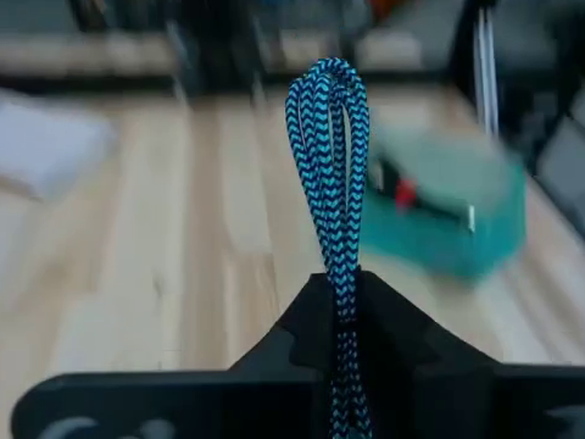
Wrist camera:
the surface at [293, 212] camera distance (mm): 408
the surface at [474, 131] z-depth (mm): 535
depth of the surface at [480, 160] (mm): 391
